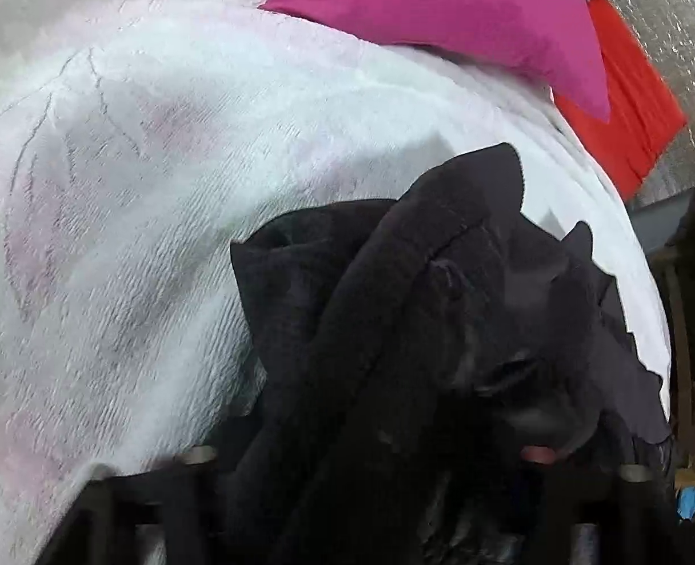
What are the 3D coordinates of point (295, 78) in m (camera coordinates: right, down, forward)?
(-0.030, -0.113, 0.170)

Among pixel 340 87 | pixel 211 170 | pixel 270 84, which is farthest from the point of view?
pixel 340 87

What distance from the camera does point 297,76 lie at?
17.1 cm

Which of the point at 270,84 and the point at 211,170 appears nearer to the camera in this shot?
the point at 211,170

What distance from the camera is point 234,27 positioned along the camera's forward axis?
0.162 m

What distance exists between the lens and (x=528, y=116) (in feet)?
1.126

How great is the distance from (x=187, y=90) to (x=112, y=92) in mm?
38

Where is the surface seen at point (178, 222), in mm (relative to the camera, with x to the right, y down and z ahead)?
(-63, -23, 119)

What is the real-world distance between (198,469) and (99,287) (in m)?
0.072

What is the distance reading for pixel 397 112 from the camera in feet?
0.672

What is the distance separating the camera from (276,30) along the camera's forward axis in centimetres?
17.4

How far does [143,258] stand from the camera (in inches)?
4.29

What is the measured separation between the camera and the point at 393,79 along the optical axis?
212 millimetres

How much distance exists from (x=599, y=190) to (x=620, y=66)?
38.6 cm

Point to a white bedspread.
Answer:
(107, 190)

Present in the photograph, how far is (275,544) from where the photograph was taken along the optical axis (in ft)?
0.198

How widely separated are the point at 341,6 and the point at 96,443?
0.271 m

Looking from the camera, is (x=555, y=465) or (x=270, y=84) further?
(x=270, y=84)

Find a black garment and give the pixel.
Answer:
(421, 315)
